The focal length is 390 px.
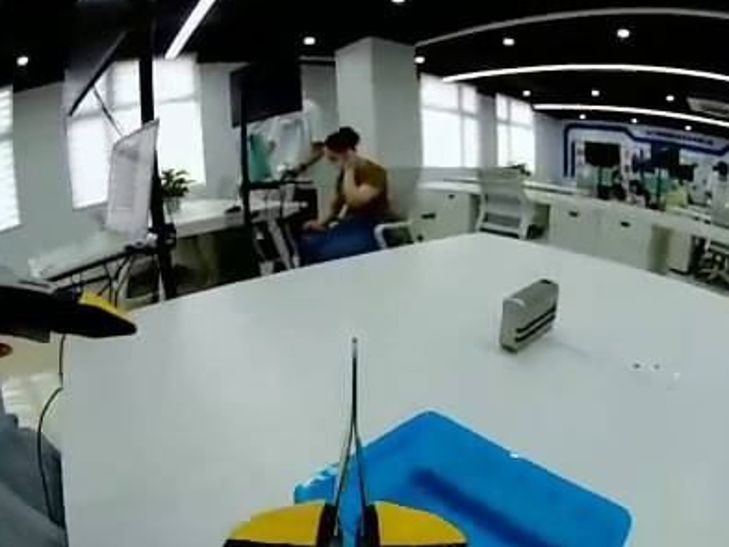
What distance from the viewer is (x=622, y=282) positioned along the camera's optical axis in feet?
2.375

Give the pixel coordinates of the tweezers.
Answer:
(355, 416)

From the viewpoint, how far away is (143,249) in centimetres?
65.9

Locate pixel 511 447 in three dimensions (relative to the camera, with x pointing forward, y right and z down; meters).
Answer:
(0.292, 0.126, 0.144)

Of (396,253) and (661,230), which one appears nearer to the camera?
(396,253)

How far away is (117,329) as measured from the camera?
231 mm

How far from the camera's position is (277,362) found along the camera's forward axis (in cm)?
44.5

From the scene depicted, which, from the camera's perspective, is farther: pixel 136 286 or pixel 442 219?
pixel 442 219

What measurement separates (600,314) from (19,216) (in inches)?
182.38

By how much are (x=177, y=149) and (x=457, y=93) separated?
4.108m

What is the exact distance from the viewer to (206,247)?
8.748 feet

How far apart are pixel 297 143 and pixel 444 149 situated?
3686 mm

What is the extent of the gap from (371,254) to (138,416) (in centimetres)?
69.2

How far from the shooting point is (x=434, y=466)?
0.843 ft

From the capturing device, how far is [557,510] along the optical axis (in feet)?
0.603

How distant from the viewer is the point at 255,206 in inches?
89.08

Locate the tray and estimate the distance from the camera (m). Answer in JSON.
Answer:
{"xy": [505, 525], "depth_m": 0.207}

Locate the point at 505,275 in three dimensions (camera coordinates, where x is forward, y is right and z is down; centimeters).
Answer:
(77.1, 29.0, 0.0)

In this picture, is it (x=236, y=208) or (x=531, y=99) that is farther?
(x=531, y=99)
